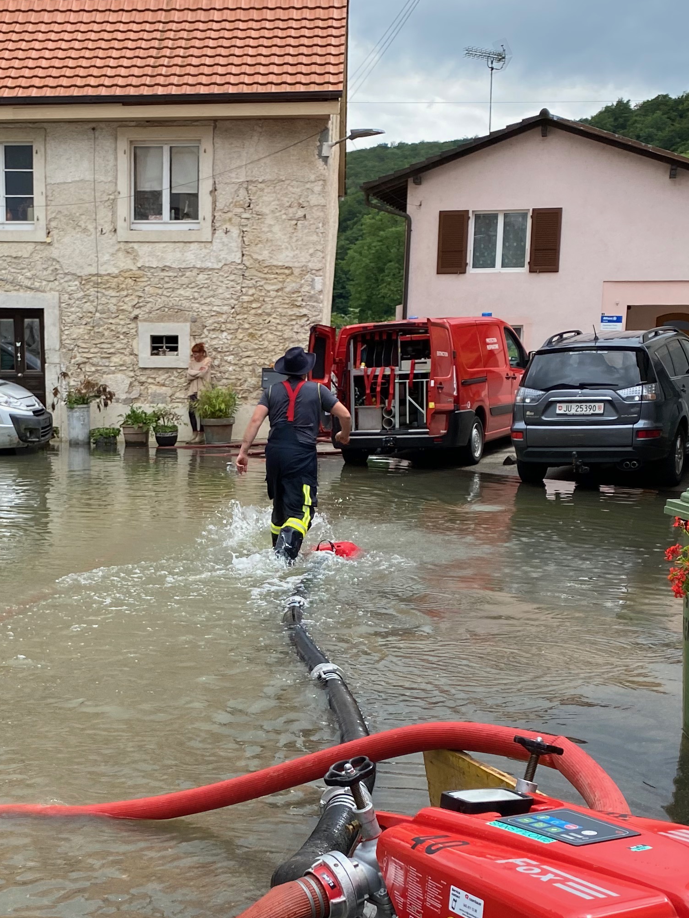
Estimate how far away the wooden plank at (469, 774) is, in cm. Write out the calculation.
Endpoints: (427, 792), (515, 779)
Actual size ≈ 30.1 cm
Size in the image = √((515 - 427)² + (792 - 779)²) = 89 px
Focal length ≈ 1420 px
Depth = focal length × actual size / size in the image = 1420 × 30.1 / 89 = 480.2 cm
